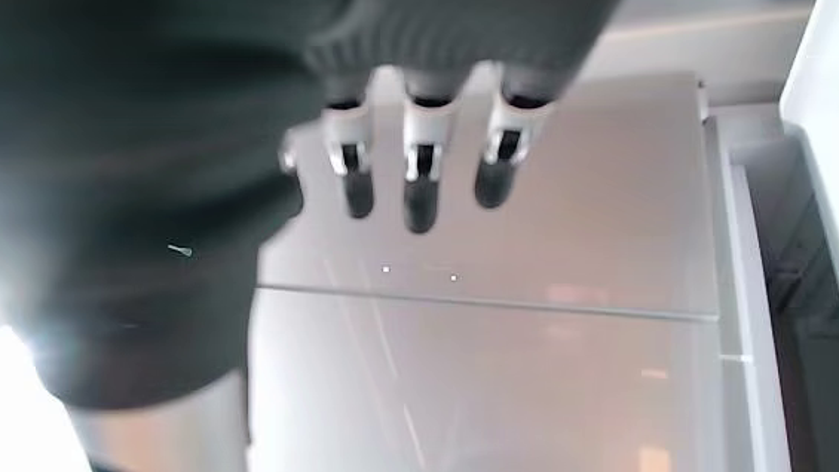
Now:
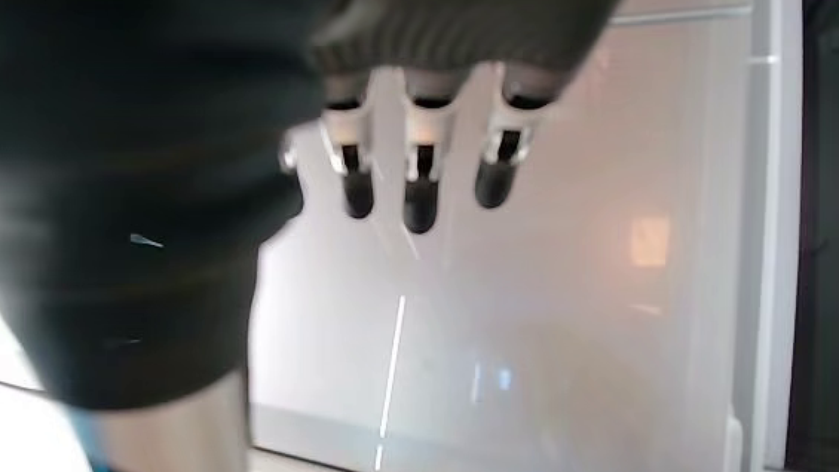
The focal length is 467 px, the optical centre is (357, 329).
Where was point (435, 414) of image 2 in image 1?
out of view
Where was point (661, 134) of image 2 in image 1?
[643, 412]
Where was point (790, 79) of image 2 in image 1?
[764, 376]
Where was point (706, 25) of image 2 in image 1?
[676, 320]
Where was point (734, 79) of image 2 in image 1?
[708, 370]
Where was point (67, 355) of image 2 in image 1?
on the gripper
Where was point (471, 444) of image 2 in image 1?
out of view
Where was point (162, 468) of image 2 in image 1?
on the gripper
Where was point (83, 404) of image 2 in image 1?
on the gripper
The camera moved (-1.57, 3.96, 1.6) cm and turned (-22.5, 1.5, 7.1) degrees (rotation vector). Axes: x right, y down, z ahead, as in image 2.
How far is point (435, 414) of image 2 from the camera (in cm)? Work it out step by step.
In image 1: out of view, so can't triangulate
Depth by eye ≈ 38.3 cm
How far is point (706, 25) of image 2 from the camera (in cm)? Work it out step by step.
In image 1: (676, 320)
Lens distortion: small
With the camera's turn undone = (676, 320) rotated by (22.5, -1.5, -7.1) degrees = (676, 83)
Disparity in y = 83 − 25 = 58 px
Pixels from centre = 83 − 329 = -246 px
Depth = (focal length × move down − pixels from centre × move ahead) ÷ disparity = (467 × 3.96 − (-246) × 1.6) ÷ 58 = (1849.32 − (-393.6)) ÷ 58 = 2242.92 ÷ 58 = 38.7 cm
